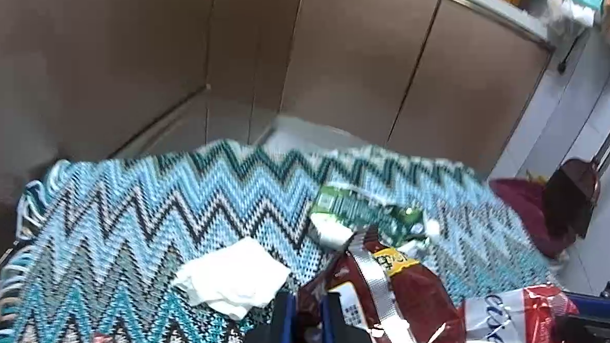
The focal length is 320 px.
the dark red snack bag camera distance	5.3 in
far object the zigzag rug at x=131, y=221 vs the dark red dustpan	the dark red dustpan
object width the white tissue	2.9 in
